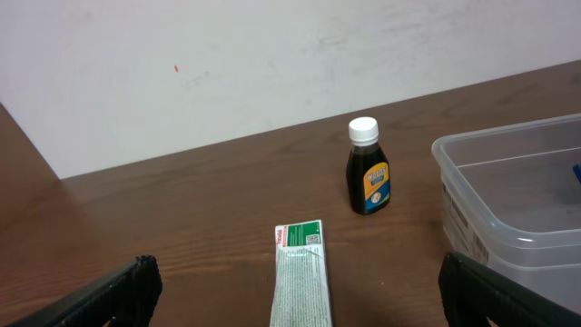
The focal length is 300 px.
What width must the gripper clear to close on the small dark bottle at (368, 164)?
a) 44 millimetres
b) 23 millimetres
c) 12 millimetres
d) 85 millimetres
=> a
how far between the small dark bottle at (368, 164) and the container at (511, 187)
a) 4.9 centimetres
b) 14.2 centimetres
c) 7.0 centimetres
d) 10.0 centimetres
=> b
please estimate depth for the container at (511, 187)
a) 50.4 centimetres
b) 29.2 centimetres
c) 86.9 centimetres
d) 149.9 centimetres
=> b
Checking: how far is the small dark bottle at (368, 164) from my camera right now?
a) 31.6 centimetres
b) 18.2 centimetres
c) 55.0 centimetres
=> a
